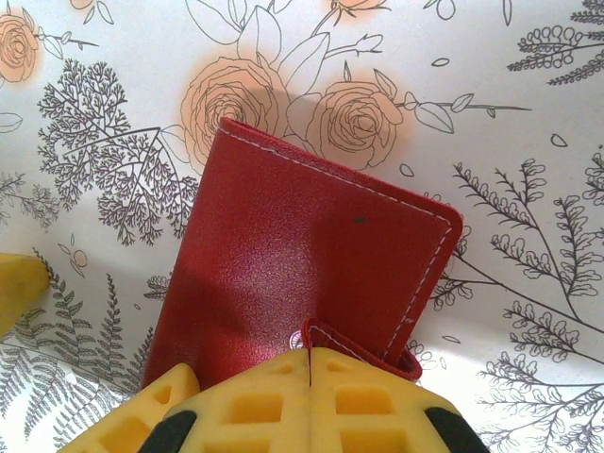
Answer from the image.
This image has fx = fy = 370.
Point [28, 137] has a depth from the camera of 0.15m.
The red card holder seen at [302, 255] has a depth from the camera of 0.10m.
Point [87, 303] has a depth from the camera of 0.16m.
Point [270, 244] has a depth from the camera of 0.10m.
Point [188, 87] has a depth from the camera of 0.13m.
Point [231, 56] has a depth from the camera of 0.12m.
